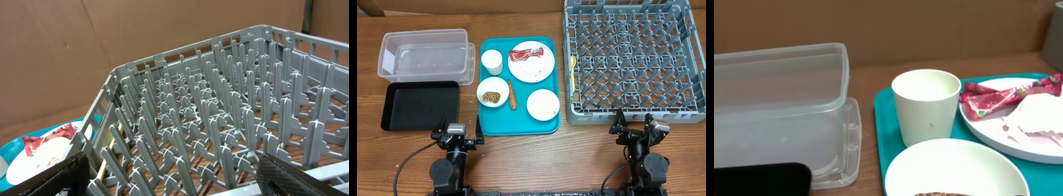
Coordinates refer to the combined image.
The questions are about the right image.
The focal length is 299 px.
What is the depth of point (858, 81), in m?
0.55
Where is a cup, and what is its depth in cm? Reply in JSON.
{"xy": [926, 105], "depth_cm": 30.7}
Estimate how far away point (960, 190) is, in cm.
28.6
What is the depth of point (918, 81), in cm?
35.5
